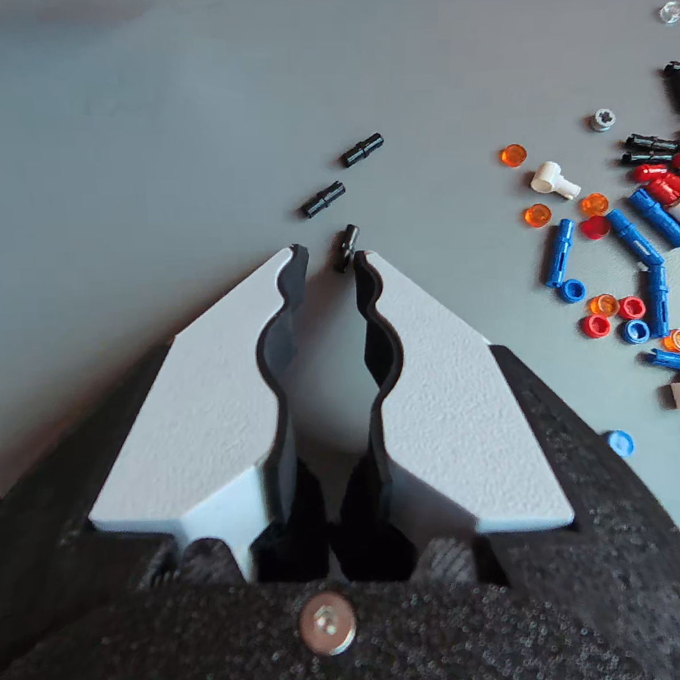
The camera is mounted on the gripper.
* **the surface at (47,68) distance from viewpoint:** 16.0 cm.
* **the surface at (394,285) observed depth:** 11.3 cm.
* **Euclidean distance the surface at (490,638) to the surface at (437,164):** 14.7 cm.
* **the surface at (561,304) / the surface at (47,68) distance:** 20.0 cm.
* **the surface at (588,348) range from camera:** 15.3 cm.
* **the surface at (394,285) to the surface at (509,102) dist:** 10.7 cm.
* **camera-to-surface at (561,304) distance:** 15.5 cm.
